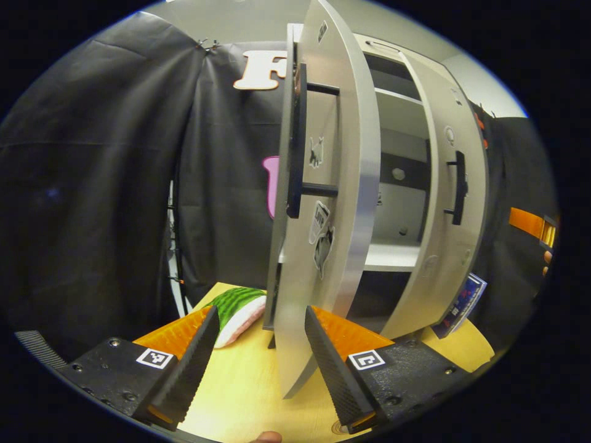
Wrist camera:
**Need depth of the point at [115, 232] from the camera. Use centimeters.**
Roughly 39.4 cm.

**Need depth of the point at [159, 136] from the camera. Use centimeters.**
Roughly 50.1 cm.

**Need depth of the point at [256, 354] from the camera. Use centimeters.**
Roughly 38.6 cm.

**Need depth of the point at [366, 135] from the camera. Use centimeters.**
Roughly 11.6 cm.

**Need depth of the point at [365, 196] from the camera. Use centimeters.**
Roughly 12.2 cm.

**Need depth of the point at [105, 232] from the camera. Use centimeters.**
Roughly 35.7 cm.

